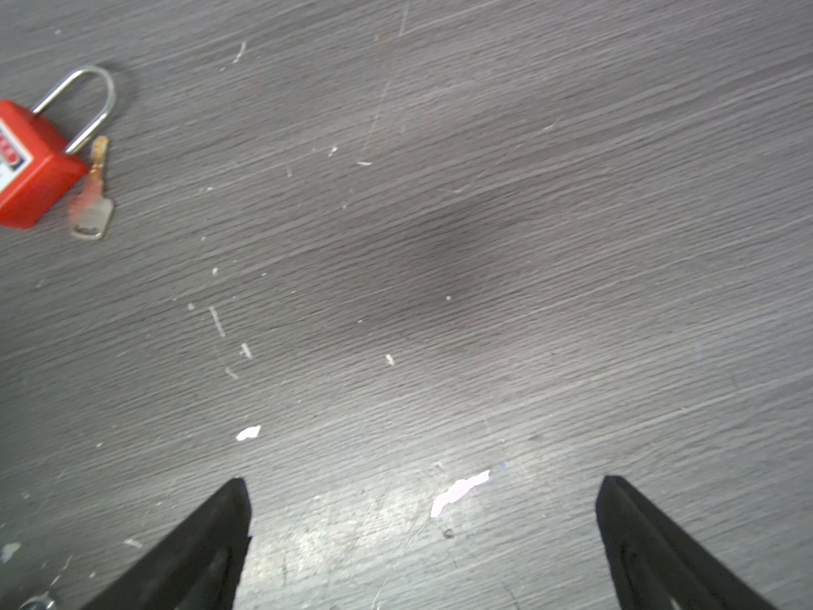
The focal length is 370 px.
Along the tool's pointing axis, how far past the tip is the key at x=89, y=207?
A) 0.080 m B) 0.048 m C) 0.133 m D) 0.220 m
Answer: C
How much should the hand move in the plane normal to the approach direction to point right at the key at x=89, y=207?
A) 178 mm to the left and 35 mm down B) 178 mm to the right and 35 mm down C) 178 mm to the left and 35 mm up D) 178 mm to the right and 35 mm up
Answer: C
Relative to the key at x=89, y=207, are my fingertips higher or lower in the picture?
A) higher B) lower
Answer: B
